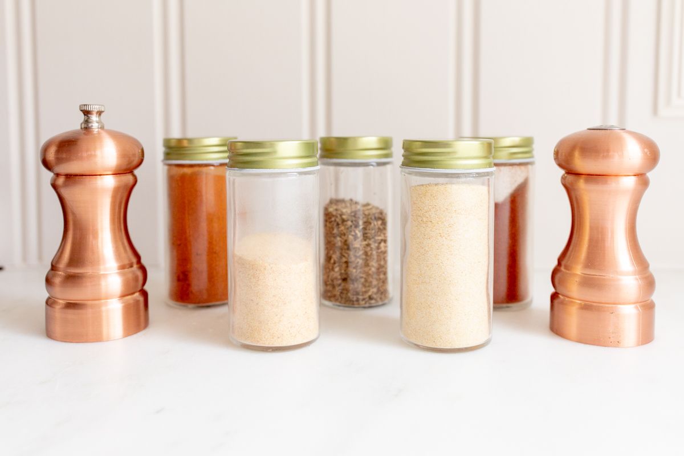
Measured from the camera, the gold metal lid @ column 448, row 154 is five hundred twenty millimetres away.
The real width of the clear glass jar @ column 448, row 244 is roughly forty-seven millimetres.
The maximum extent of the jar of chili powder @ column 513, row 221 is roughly one hundred three millimetres.
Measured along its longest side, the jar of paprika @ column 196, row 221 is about one hundred one millimetres.
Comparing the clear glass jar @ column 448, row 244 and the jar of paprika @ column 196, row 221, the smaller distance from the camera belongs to the clear glass jar.
